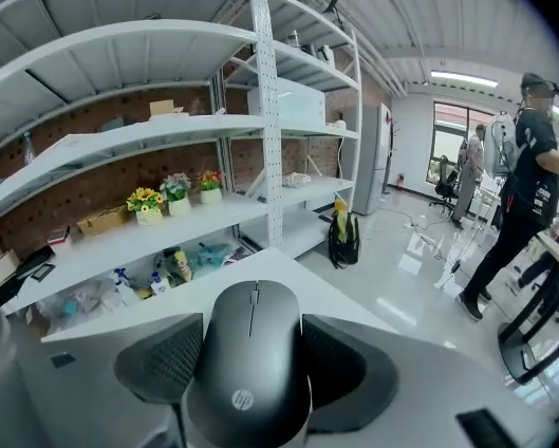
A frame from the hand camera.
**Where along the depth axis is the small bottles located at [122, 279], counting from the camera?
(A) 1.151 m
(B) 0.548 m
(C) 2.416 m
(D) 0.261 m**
B

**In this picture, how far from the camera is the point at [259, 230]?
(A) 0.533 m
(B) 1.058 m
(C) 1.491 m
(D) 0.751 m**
C

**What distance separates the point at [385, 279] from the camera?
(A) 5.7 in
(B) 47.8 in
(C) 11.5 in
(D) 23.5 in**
B

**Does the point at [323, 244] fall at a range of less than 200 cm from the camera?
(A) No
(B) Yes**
B

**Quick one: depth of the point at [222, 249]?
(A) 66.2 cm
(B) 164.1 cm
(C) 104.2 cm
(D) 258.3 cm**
C

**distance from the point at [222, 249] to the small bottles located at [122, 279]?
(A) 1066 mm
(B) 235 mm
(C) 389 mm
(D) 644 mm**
D

